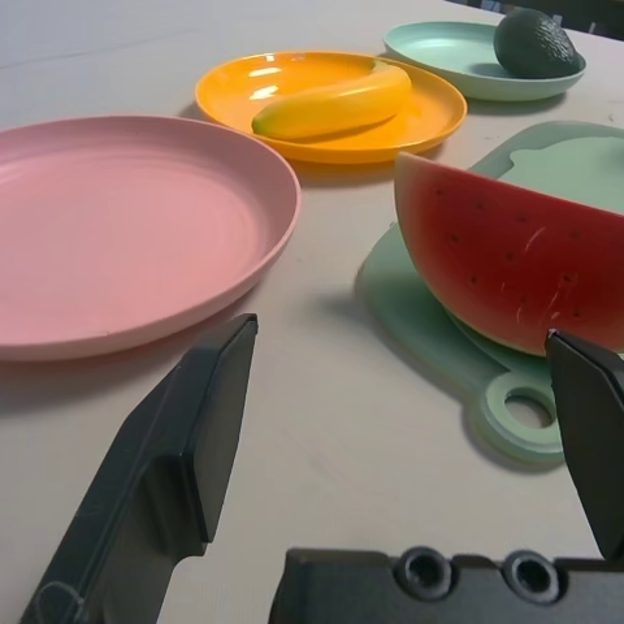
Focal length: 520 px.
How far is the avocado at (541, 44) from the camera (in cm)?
50.7
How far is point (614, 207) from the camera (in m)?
0.317
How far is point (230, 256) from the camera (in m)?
0.260
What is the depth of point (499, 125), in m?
0.422
